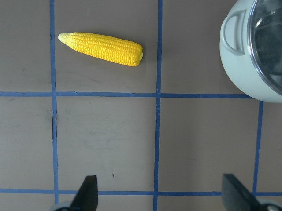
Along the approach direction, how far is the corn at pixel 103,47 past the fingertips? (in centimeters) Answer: 26.9
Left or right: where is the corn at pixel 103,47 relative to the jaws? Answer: left
